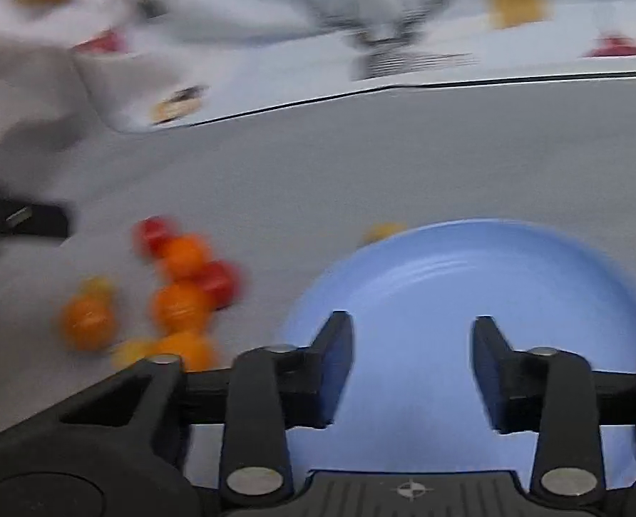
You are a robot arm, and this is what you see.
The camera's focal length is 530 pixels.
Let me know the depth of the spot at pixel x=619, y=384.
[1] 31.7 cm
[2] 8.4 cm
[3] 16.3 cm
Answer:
2
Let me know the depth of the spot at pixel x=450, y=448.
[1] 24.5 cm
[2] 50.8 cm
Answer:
1
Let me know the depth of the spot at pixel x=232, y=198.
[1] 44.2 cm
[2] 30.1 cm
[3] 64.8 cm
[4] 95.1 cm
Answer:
1
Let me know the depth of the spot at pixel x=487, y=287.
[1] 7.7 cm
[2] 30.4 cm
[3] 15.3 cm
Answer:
2
